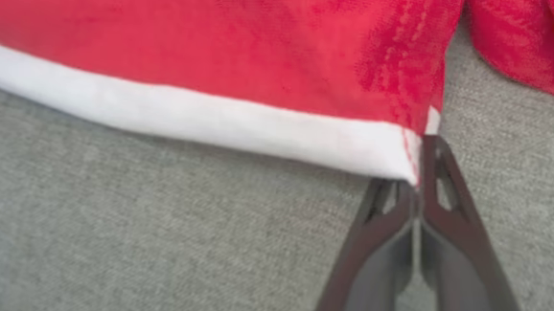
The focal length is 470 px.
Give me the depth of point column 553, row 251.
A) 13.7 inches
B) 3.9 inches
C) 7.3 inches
B
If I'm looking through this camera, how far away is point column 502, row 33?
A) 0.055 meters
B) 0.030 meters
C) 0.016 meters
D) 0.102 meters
D
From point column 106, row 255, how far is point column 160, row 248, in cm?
1.6 centimeters
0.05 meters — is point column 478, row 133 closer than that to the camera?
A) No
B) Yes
A
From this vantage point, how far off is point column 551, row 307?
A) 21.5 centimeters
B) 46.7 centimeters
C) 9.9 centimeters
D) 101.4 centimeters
C
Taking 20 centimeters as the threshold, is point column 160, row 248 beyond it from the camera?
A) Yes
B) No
B
